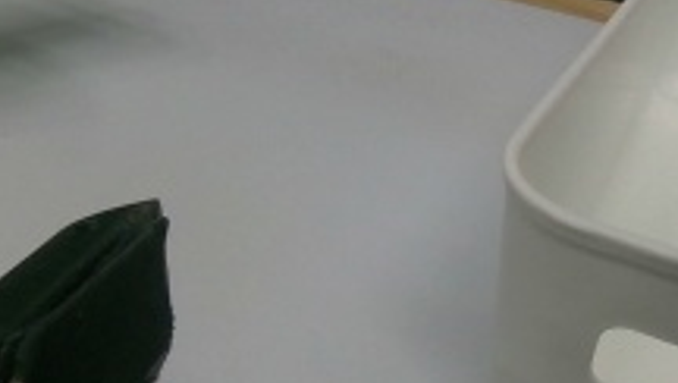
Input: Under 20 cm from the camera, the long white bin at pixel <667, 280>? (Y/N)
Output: Y
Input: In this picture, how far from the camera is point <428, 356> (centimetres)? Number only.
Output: 21.5
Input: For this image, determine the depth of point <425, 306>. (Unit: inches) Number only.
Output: 9.1
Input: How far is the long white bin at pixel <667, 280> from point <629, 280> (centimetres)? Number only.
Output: 0.6
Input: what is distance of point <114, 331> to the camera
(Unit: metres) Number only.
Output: 0.077
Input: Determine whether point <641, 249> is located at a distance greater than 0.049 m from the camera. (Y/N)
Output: Y
